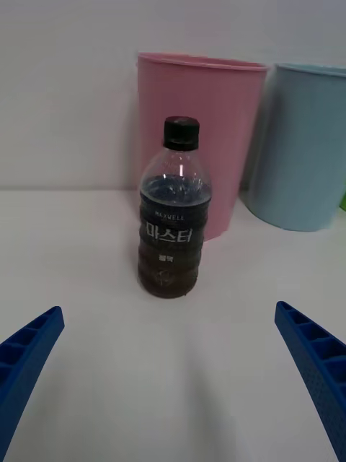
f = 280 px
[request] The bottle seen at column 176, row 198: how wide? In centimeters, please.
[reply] 6 centimeters
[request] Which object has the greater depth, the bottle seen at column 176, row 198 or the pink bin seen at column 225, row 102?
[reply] the pink bin
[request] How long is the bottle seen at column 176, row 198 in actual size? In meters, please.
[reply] 0.18 meters
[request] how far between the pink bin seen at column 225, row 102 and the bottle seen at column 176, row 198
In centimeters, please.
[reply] 14 centimeters
